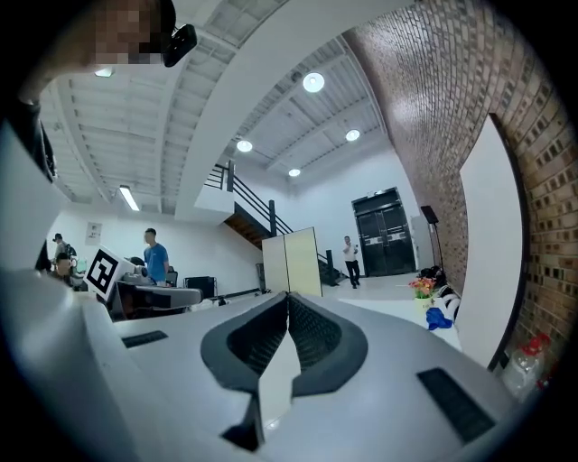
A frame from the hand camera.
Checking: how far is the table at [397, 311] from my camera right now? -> Depth: 61 cm.
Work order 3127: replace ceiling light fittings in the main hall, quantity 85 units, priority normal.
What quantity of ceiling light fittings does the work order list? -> The work order lists 85 units.
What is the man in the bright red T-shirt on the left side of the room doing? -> The man on the left is wearing a blue T-shirt, not a red one, and he appears to be standing by some equipment.
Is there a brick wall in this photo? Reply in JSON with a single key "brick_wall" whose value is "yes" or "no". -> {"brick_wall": "yes"}
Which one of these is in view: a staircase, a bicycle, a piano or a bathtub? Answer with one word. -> Staircase
